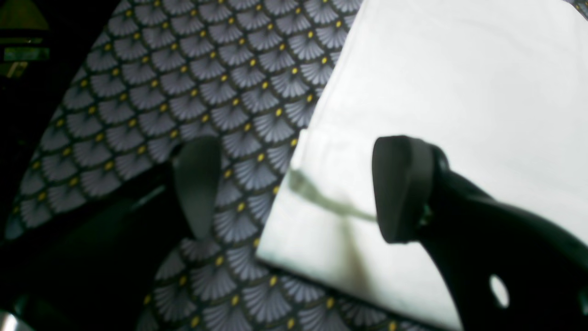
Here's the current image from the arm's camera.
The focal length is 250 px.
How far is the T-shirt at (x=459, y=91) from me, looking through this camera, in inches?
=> 7.5in.
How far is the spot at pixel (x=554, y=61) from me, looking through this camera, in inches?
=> 7.5in.
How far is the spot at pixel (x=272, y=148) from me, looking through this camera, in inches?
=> 7.6in.
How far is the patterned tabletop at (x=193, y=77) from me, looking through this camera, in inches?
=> 8.6in.
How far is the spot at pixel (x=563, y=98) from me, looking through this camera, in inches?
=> 7.1in.
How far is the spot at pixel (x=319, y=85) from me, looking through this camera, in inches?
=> 8.1in.
